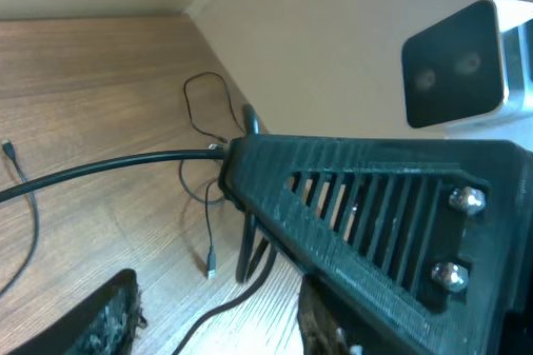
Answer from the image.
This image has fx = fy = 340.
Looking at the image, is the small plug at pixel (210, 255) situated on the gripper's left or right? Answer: left
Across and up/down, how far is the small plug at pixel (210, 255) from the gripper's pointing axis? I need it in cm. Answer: left by 2.2; down by 28.4
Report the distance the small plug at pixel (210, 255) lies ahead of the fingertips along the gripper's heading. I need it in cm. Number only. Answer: 34.3
